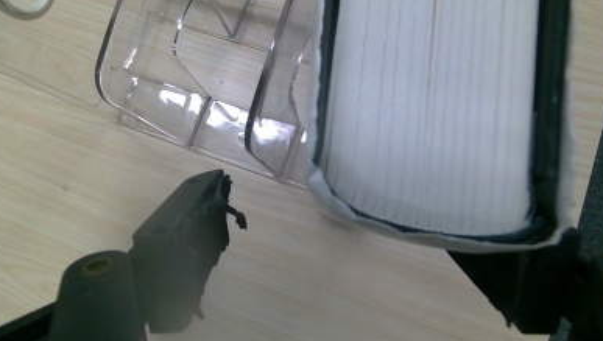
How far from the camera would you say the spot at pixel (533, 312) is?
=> Approximately 7.1 centimeters.
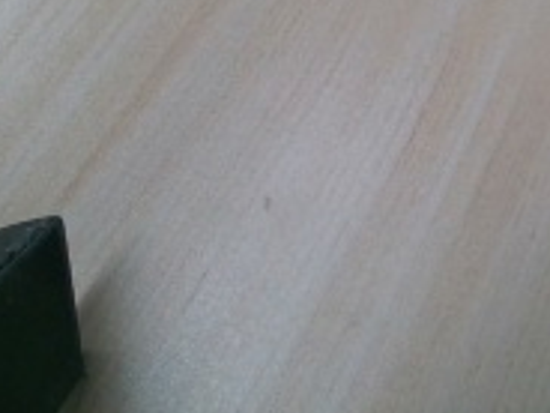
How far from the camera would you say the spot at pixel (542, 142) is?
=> Approximately 11.2 centimeters.
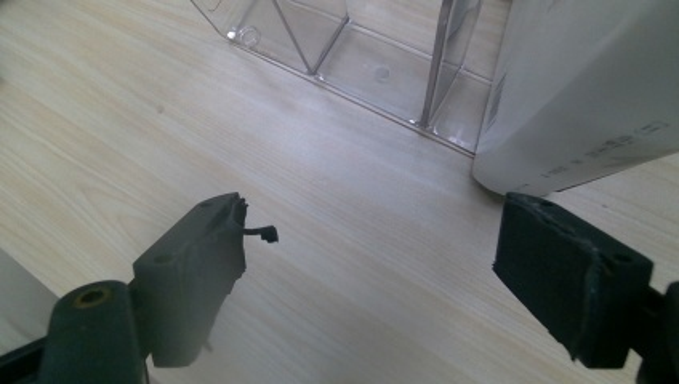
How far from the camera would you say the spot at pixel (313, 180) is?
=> Approximately 22.1 centimeters.
